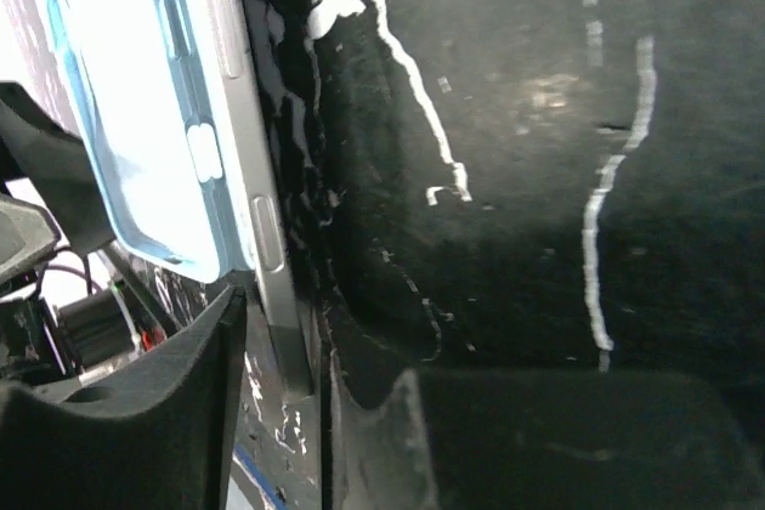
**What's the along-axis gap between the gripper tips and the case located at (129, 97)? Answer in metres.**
0.093 metres

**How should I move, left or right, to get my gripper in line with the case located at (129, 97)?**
left

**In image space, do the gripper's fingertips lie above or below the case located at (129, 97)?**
below

